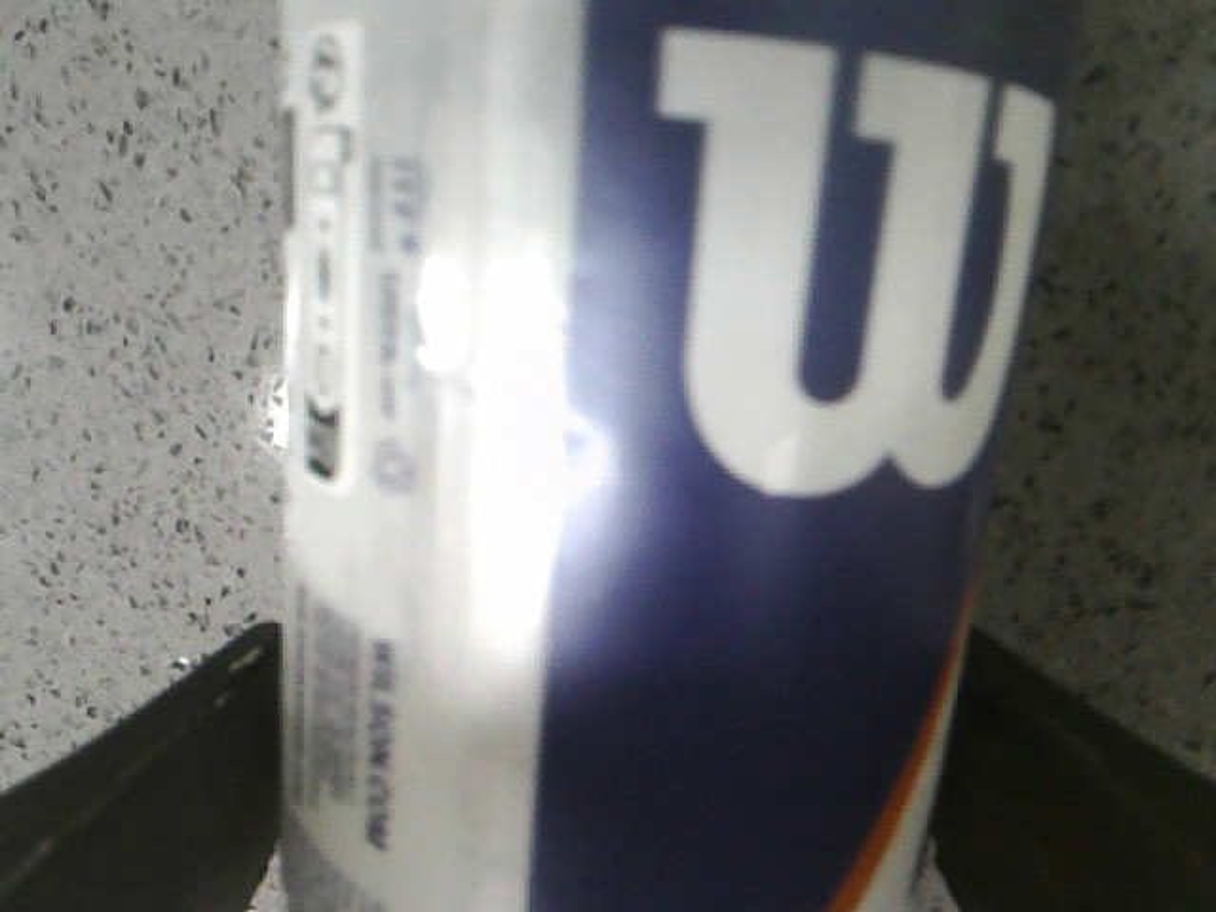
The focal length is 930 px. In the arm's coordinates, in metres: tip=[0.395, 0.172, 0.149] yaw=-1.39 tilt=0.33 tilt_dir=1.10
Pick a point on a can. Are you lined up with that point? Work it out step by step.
Can: at (656, 276)
Where the gripper would land: (626, 690)
Gap right in the picture: about 0.015 m
Gap up in the picture: about 0.051 m
Picture right, in the arm's axes = (cos(yaw), sin(yaw)) = (cos(-1.39), sin(-1.39)) = (0.180, -0.984)
Picture up, in the arm's axes = (-sin(yaw), cos(yaw)) = (0.984, 0.180)
Move = gap right * picture right + gap up * picture up = 0.015 * (0.180, -0.984) + 0.051 * (0.984, 0.180) = (0.053, -0.006) m
New position = tip + move = (0.395, 0.172) + (0.053, -0.006) = (0.448, 0.166) m
Distance to move = sqrt(0.053^2 + (-0.006)^2) = 0.053 m
Lined up (within 0.02 m)? 0.053 >= 0.02, so no
